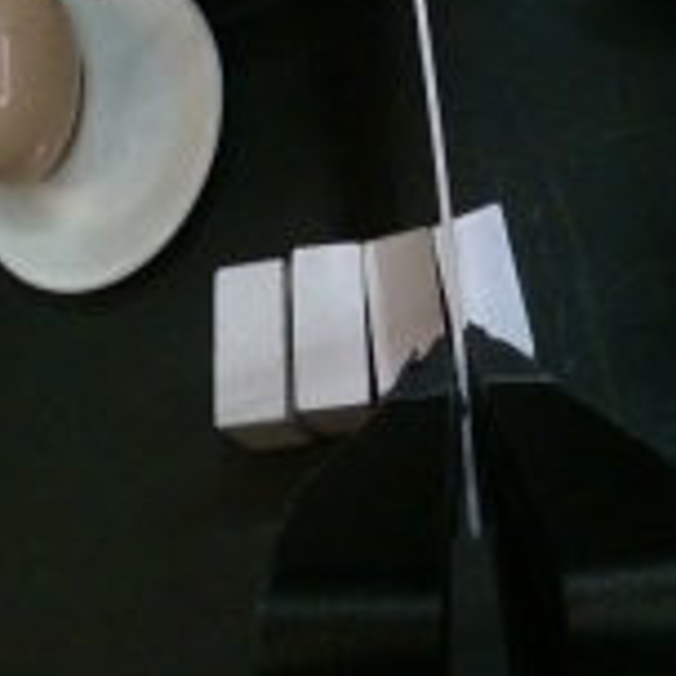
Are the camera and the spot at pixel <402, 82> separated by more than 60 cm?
no
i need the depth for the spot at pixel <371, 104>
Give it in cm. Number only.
27.1
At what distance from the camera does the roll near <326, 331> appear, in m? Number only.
0.216
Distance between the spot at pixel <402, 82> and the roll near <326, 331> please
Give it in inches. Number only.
3.8
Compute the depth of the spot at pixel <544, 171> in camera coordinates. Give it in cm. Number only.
24.4
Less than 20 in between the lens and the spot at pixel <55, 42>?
yes
